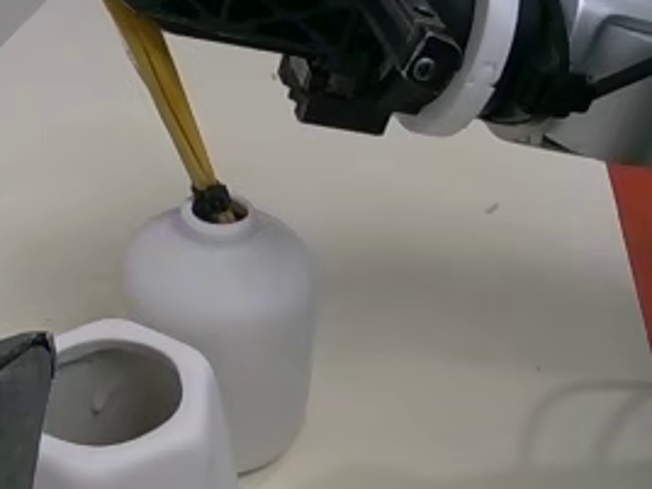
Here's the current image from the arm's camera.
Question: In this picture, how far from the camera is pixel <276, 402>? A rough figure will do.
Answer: 13 in

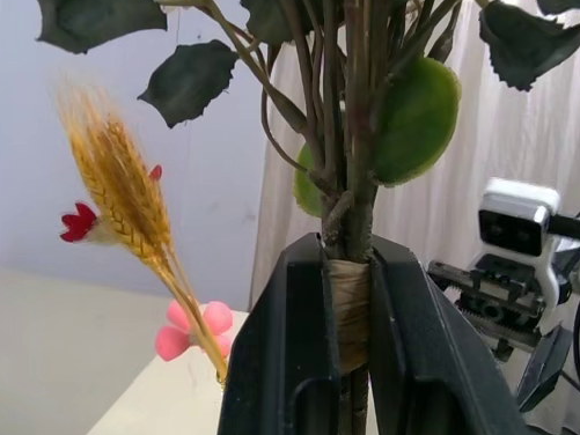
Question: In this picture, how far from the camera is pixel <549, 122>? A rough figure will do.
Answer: 45 in

